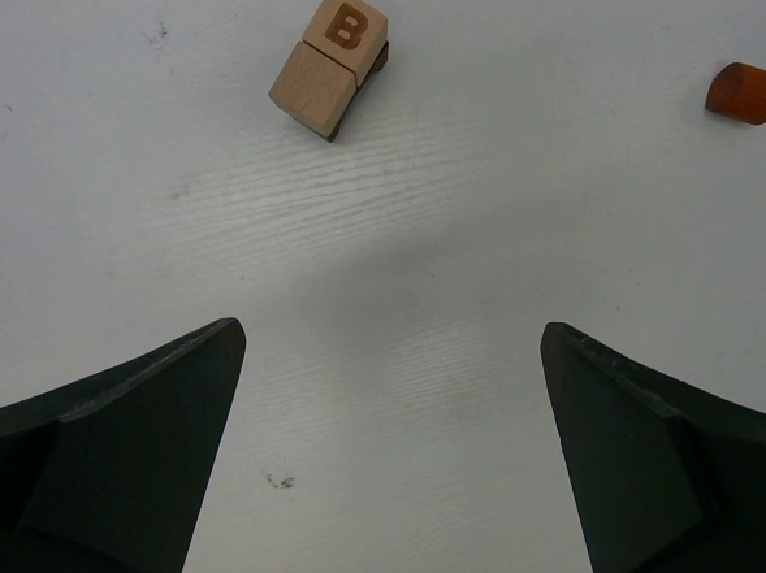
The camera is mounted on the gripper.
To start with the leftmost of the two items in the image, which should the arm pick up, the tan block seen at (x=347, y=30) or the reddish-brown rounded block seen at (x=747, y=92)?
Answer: the tan block
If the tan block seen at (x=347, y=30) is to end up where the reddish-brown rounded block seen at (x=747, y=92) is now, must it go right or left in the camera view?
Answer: right
